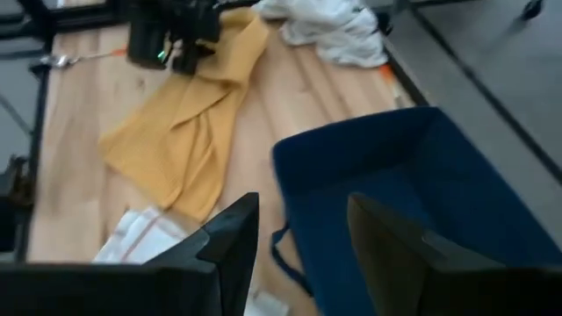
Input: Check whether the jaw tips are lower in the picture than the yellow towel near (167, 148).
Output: Yes.
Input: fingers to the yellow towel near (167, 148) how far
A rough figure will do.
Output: Roughly 44 cm.
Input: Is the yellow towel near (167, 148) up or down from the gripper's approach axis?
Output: Down.
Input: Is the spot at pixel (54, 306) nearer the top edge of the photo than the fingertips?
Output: No.
